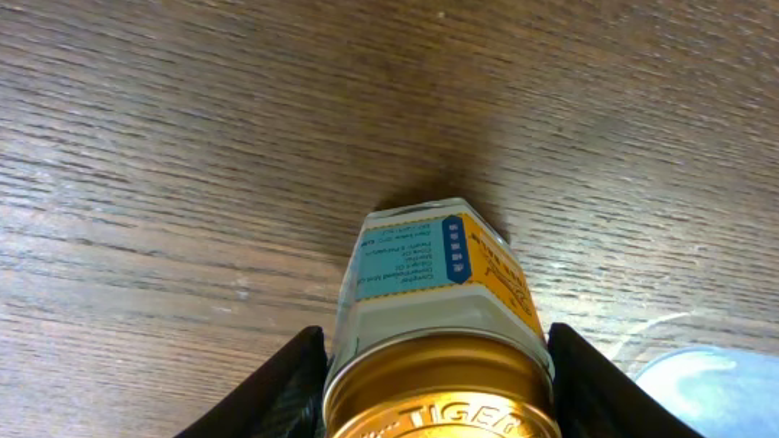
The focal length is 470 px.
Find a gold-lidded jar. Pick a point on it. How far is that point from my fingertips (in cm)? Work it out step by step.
Where the fingertips would meet: pixel (436, 349), depth ≈ 9.5 cm
Gold-lidded jar: pixel (444, 386), depth ≈ 6.8 cm
Ahead = object depth - fingertip depth = 6.8 - 9.5 = -2.7 cm
Right of the fingertips ≈ 0.1 cm
Down from the fingertips ≈ -0.4 cm
Straight-line distance = √(ahead² + right² + down²) = √((-2.7)² + 0.1² + (-0.4)²) = 2.7 cm
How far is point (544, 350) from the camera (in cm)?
8.3
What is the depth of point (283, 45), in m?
0.092
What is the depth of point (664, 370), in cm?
14.6
